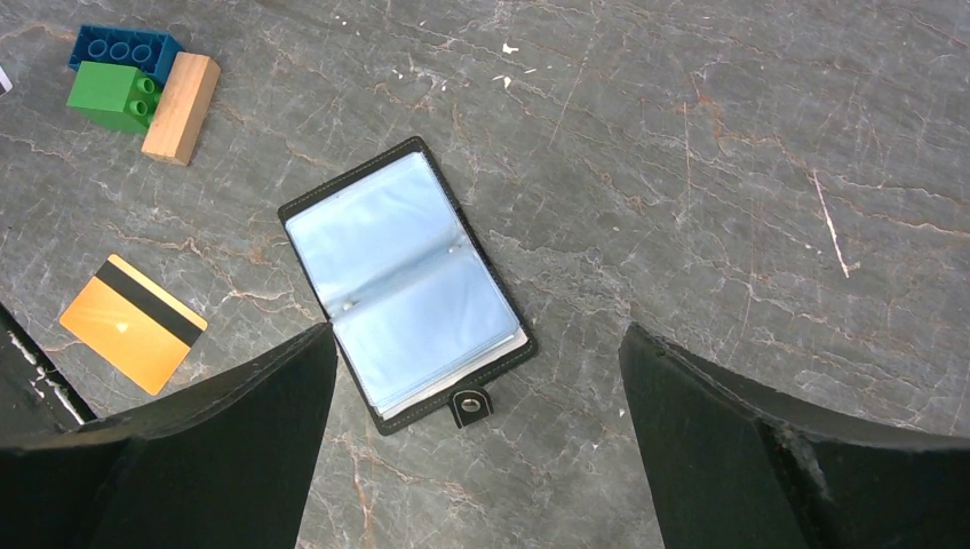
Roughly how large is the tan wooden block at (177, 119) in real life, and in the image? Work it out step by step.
Actual size ≈ 7.7 cm
Edges: (163, 160), (200, 54)
Size in the image = √((200 − 163)² + (160 − 54)²) = 112 px
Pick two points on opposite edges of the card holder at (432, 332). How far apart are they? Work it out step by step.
Actual size ≈ 17.4 cm
Edges: (345, 174), (476, 420)
Size in the image = √((476 − 345)² + (420 − 174)²) = 279 px
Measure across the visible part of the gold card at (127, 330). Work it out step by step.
Actual size ≈ 5.4 cm
Edges: (106, 358), (160, 287)
Size in the image = √((160 − 106)² + (358 − 287)²) = 89 px
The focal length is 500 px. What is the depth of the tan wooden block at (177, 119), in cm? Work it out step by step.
Distance = focal length × actual size ÷ size in the image = 500 × 7.7 ÷ 112 = 34.4 cm
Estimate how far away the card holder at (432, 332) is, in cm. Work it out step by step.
Distance = focal length × actual size ÷ size in the image = 500 × 17.4 ÷ 279 = 31.2 cm
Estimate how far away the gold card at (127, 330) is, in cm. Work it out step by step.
Distance = focal length × actual size ÷ size in the image = 500 × 5.4 ÷ 89 = 30.3 cm
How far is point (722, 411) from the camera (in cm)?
8.6
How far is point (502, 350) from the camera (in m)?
0.284
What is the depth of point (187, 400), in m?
0.087
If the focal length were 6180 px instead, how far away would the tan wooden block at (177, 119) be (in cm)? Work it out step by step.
Distance = focal length × actual size ÷ size in the image = 6180 × 7.7 ÷ 112 = 424.9 cm
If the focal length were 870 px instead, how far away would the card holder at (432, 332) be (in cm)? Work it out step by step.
Distance = focal length × actual size ÷ size in the image = 870 × 17.4 ÷ 279 = 54.3 cm
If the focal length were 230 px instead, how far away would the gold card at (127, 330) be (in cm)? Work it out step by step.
Distance = focal length × actual size ÷ size in the image = 230 × 5.4 ÷ 89 = 14.0 cm
